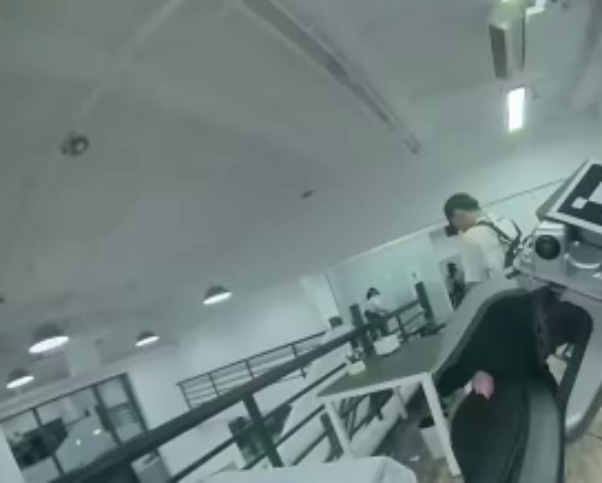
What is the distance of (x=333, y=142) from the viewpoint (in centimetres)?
452.1

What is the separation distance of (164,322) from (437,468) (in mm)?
5636

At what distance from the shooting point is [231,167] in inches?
175.04

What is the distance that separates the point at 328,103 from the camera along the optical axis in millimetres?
3669

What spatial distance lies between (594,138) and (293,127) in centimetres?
420.5

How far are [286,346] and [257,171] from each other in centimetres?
278.6

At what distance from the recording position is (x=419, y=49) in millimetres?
3030

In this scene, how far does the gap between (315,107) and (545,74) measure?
255.3cm

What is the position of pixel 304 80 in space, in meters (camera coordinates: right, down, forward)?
(-0.015, -1.513, 3.252)

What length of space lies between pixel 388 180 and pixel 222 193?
2.50 metres

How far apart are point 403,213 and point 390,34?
292.4 cm

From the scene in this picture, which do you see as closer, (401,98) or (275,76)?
(275,76)

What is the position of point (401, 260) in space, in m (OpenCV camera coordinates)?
(1.575, 0.258, 5.213)

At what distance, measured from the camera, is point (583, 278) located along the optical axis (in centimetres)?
16.3

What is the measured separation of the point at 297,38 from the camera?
101.27 inches

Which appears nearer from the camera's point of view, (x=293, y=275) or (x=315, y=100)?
(x=315, y=100)

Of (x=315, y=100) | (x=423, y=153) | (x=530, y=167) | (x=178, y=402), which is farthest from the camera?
(x=178, y=402)

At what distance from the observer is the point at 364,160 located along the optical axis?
5.28 meters

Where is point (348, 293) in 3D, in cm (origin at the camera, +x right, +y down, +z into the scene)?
(77.0, 84.5, 553.0)

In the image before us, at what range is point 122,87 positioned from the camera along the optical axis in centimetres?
266.7

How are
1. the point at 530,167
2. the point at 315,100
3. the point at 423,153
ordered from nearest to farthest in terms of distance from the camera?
the point at 315,100, the point at 530,167, the point at 423,153

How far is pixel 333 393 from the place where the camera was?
1948 mm

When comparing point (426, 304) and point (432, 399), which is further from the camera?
point (426, 304)
